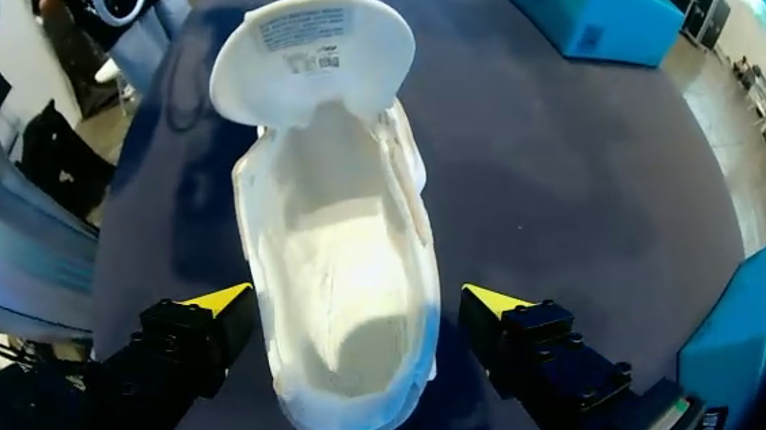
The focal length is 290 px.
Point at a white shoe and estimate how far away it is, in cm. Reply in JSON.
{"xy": [314, 65], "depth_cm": 10.1}
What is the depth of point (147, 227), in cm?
24.5
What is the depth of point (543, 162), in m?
0.227
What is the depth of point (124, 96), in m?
1.565
